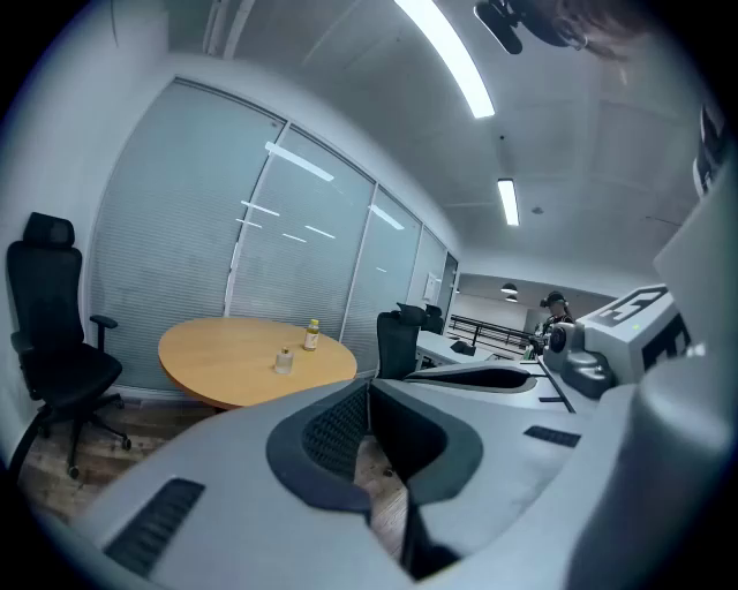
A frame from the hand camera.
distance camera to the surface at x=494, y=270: 351 cm
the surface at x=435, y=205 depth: 274 cm
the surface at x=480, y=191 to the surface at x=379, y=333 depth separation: 145 cm
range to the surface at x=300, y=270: 141 cm
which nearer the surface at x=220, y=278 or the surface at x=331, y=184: the surface at x=220, y=278
